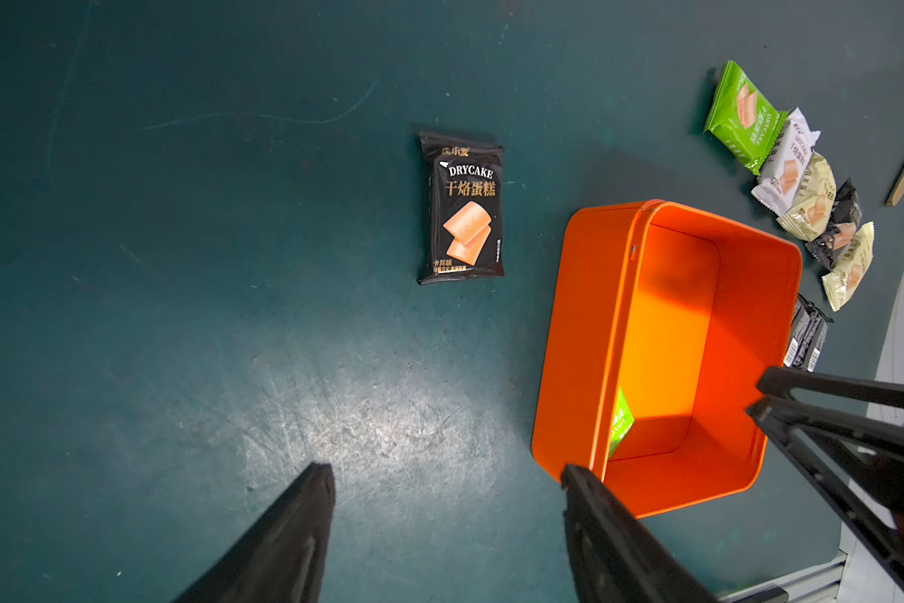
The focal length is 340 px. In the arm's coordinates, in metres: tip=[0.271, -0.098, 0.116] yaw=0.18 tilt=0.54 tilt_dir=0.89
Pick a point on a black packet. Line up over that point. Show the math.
Black packet: at (465, 163)
Where the gripper would land: (371, 370)
Gap right in the picture ≈ 0.050 m
Gap up in the picture ≈ 0.105 m
Picture right, in the arm's axes = (cos(yaw), sin(yaw)) = (cos(0.18), sin(0.18)) = (0.984, 0.179)
Picture up, in the arm's axes = (-sin(yaw), cos(yaw)) = (-0.179, 0.984)
Move = gap right * picture right + gap up * picture up = 0.050 * (0.984, 0.179) + 0.105 * (-0.179, 0.984) = (0.030, 0.112) m
Goal = tip + move = (0.271, -0.098) + (0.030, 0.112) = (0.301, 0.014) m
Distance to move = sqrt(0.030^2 + 0.112^2) = 0.116 m
Lined up before moving (within 0.02 m)? 0.116 >= 0.02, so no
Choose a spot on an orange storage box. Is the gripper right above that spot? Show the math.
Orange storage box: at (678, 289)
Where the gripper would land: (371, 370)
Gap right in the picture ≈ 0.253 m
Gap up in the picture ≈ 0.030 m
Picture right, in the arm's axes = (cos(yaw), sin(yaw)) = (cos(0.18), sin(0.18)) = (0.984, 0.179)
Picture up, in the arm's axes = (-sin(yaw), cos(yaw)) = (-0.179, 0.984)
Move = gap right * picture right + gap up * picture up = 0.253 * (0.984, 0.179) + 0.030 * (-0.179, 0.984) = (0.244, 0.075) m
Goal = tip + move = (0.271, -0.098) + (0.244, 0.075) = (0.515, -0.023) m
Distance to move = sqrt(0.244^2 + 0.075^2) = 0.255 m
Lined up (within 0.02 m)? 0.255 >= 0.02, so no
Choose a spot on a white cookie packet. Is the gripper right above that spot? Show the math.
White cookie packet: at (782, 171)
Where the gripper would land: (371, 370)
Gap right in the picture ≈ 0.374 m
Gap up in the picture ≈ 0.127 m
Picture right, in the arm's axes = (cos(yaw), sin(yaw)) = (cos(0.18), sin(0.18)) = (0.984, 0.179)
Picture up, in the arm's axes = (-sin(yaw), cos(yaw)) = (-0.179, 0.984)
Move = gap right * picture right + gap up * picture up = 0.374 * (0.984, 0.179) + 0.127 * (-0.179, 0.984) = (0.345, 0.192) m
Goal = tip + move = (0.271, -0.098) + (0.345, 0.192) = (0.616, 0.094) m
Distance to move = sqrt(0.345^2 + 0.192^2) = 0.395 m
Lined up (within 0.02 m)? 0.395 >= 0.02, so no
